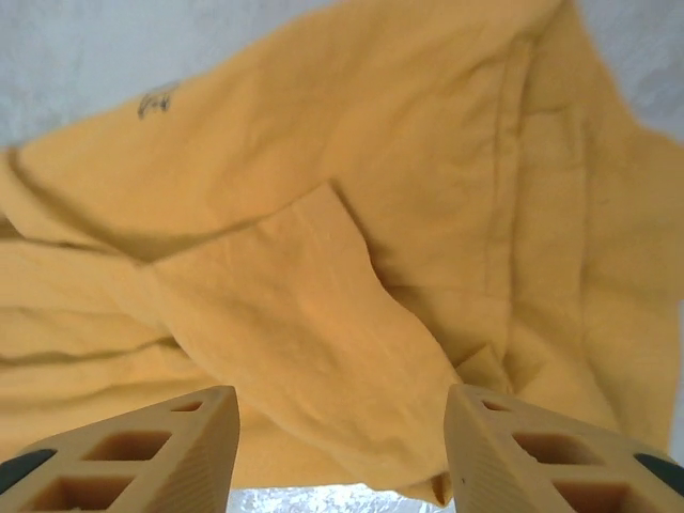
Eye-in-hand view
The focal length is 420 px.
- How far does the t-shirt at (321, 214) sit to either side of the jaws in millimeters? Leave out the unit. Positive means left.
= +12
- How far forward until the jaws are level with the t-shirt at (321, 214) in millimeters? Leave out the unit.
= 141
